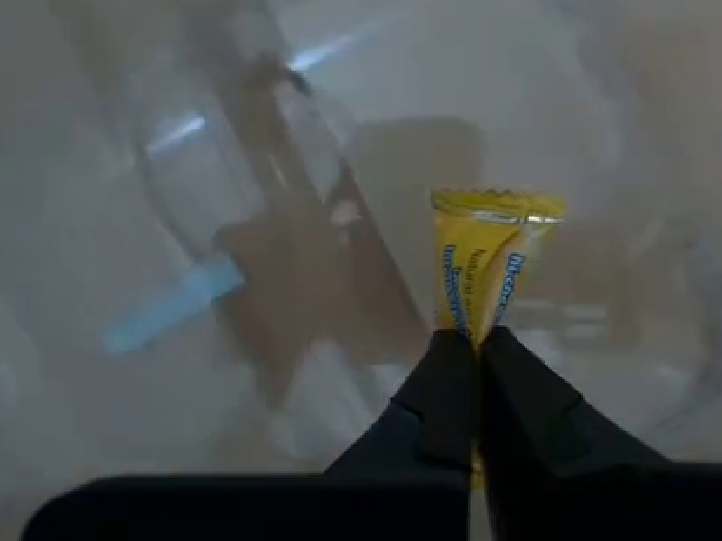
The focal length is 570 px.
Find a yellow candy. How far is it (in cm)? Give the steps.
Position in the image: (491, 265)
Opposite edges: (498, 190), (498, 319)
Size in the image = 319 - 190 = 129 px
Real size ≈ 2.3 cm
Depth = focal length * real size / size in the image = 570 * 2.3 / 129 = 10.2 cm
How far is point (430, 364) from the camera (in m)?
0.085
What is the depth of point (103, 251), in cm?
13.9
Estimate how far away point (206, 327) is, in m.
0.141
